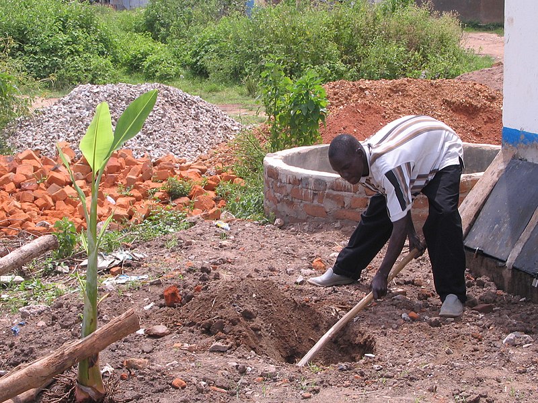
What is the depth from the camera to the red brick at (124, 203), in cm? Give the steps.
Edges: (116, 199), (135, 202)
Actual size across the line of sight ≈ 18.7 cm
Apparent size = √((135 - 116)² + (202 - 199)²) = 19 px
Focal length ≈ 690 px
Distance = focal length · actual size / apparent size = 690 · 18.7 / 19 = 679.1 cm
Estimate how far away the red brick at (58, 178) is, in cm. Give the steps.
Edges: (47, 177), (70, 181)
Actual size across the line of sight ≈ 25.0 cm
Apparent size = √((70 - 47)² + (181 - 177)²) = 23 px
Distance = focal length · actual size / apparent size = 690 · 25.0 / 23 = 750.0 cm
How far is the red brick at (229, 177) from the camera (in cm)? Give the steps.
Edges: (220, 176), (236, 177)
Actual size across the line of sight ≈ 17.7 cm
Apparent size = √((236 - 220)² + (177 - 176)²) = 16 px
Distance = focal length · actual size / apparent size = 690 · 17.7 / 16 = 763.3 cm
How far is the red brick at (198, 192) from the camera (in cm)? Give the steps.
Edges: (189, 197), (205, 190)
Actual size across the line of sight ≈ 18.1 cm
Apparent size = √((205 - 189)² + (197 - 190)²) = 17 px
Distance = focal length · actual size / apparent size = 690 · 18.1 / 17 = 734.6 cm
